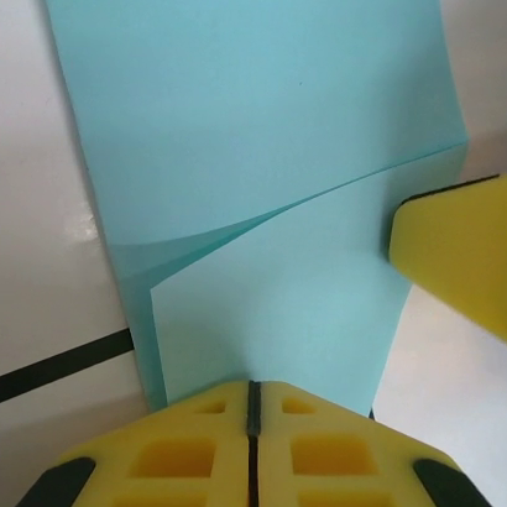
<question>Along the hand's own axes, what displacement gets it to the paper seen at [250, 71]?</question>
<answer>1 mm left, 57 mm up and 32 mm forward, gripper frame.</answer>
